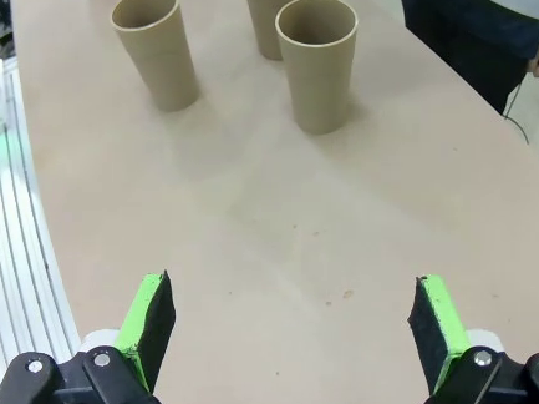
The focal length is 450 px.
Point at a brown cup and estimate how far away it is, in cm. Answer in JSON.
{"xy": [143, 30], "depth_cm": 48.8}
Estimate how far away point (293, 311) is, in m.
0.444
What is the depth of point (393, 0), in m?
2.057
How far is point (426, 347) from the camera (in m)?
0.113
